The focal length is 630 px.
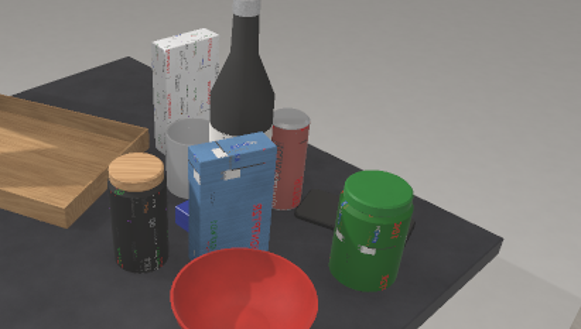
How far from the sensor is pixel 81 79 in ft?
3.809

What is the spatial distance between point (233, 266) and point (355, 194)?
6.26 inches

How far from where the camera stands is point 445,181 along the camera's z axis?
2465 millimetres

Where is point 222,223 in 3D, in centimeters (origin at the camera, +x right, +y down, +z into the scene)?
(-7.8, 6.8, 71.2)

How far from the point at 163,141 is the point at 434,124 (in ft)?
6.756

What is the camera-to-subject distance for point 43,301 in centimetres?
67.5

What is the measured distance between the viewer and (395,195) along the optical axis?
69.7 cm

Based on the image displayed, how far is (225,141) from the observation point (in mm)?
691

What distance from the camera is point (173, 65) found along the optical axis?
2.888ft

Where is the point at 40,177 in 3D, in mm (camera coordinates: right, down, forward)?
(-365, 18, 875)

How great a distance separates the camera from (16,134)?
3.177 feet

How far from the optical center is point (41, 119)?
3.321 ft

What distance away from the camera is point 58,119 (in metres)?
1.000

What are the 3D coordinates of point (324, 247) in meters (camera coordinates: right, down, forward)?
(0.041, 0.106, 0.806)

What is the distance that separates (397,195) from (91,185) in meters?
0.404
